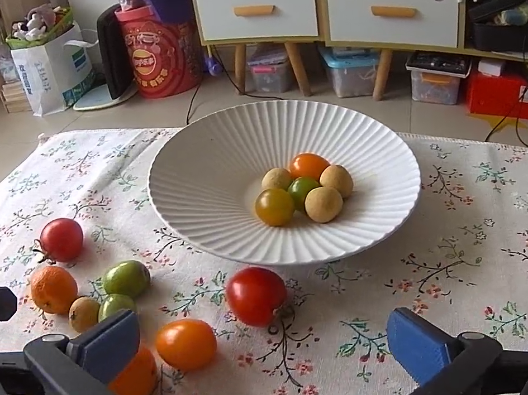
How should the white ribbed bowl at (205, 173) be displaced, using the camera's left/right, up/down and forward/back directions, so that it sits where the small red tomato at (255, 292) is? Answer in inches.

right 1.7, then down 3.1, then back 3.9

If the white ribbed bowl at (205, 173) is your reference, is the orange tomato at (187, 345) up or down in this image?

down

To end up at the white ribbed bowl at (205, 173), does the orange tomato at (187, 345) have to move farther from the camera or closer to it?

farther

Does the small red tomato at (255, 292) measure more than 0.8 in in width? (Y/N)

Y

